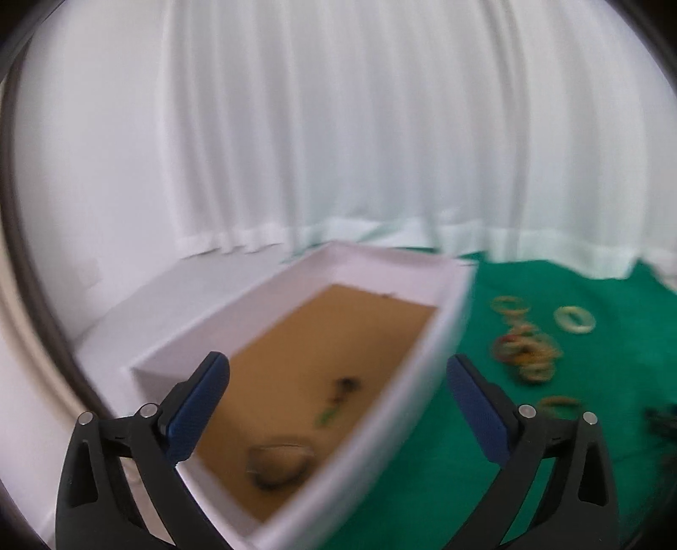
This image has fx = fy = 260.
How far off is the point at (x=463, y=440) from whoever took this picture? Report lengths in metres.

0.252

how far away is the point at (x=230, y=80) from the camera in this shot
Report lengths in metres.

0.591

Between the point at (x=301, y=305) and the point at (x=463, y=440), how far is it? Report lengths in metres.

0.390

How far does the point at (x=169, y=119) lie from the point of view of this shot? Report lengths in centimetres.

68.6

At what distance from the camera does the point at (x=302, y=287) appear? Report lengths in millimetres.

525

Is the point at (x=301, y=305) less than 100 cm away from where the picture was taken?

yes

